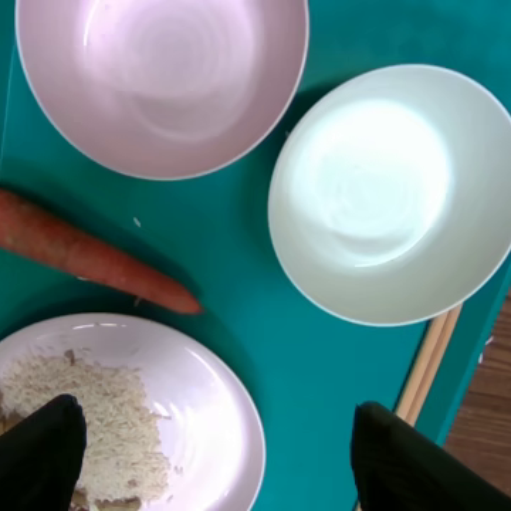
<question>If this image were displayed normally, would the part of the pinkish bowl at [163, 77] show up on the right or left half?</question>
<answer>left</answer>
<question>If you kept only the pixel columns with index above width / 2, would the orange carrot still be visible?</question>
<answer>no</answer>
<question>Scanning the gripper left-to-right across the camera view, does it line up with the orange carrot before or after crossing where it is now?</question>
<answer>before</answer>
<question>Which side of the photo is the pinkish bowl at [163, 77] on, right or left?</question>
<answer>left</answer>
